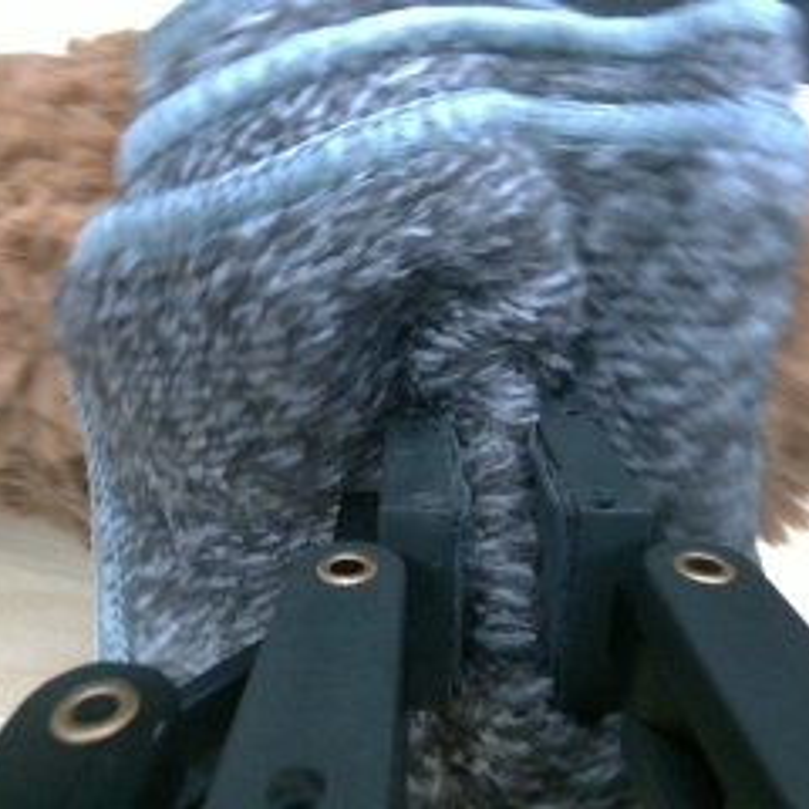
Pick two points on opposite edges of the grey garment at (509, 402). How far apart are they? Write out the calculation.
Real size ~ 8.6 cm
Opposite edges: (75, 402), (760, 402)
Size in pixels = 760 - 75 = 685 px
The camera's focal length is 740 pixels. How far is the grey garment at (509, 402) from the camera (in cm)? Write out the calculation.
Depth = focal length * real size / size in pixels = 740 * 8.6 / 685 = 9.3 cm
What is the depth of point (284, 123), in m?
0.085
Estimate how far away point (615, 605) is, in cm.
7.7
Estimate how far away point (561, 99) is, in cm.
8.6
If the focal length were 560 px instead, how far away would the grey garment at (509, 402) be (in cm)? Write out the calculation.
Depth = focal length * real size / size in pixels = 560 * 8.6 / 685 = 7.0 cm
